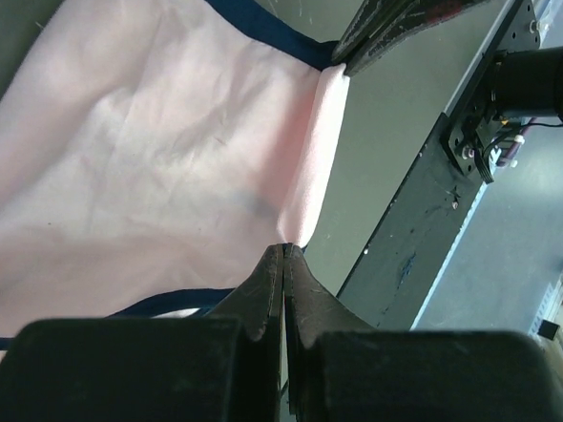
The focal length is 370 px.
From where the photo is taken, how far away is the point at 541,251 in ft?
1.867

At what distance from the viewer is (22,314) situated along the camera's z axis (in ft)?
0.499

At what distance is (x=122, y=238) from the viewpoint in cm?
16.3

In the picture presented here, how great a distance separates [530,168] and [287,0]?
429 millimetres

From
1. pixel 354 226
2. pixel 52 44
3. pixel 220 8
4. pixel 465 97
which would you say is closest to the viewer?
pixel 52 44

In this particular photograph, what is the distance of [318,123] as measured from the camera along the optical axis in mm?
157

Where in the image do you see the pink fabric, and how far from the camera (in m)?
(162, 138), 0.162 m

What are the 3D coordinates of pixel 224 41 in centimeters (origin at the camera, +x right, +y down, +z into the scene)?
(-2.6, -7.7, 16.9)

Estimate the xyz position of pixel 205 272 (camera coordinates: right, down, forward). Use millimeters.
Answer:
(-36, 29, 177)

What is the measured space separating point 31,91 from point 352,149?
20.1 centimetres

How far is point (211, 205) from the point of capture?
0.571 ft

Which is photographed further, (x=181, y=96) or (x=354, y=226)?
(x=354, y=226)

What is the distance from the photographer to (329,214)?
27.5cm

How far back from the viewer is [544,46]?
0.442 m

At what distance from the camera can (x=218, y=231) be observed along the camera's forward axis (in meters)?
0.177

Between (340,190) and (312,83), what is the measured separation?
11.5 centimetres

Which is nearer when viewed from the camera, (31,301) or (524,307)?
(31,301)

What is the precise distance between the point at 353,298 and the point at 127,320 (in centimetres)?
29.0
